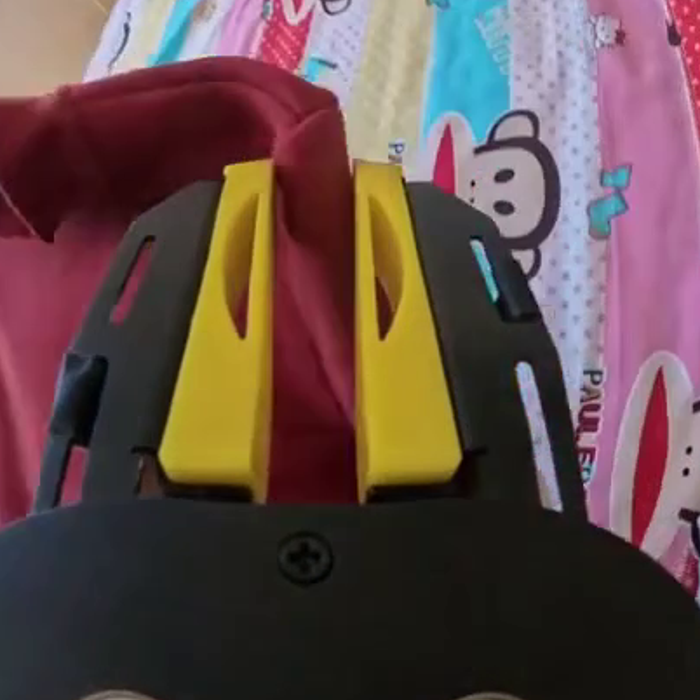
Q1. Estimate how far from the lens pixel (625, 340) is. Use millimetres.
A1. Pixel (625, 340) sits about 507mm away.

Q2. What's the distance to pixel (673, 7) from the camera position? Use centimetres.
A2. Approximately 47.8cm.

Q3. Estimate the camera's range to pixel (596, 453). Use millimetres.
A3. Somewhere near 513mm.

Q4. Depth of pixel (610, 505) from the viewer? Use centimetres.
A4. Pixel (610, 505) sits about 50.0cm away.

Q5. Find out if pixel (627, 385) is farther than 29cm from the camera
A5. yes

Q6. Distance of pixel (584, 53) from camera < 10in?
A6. no

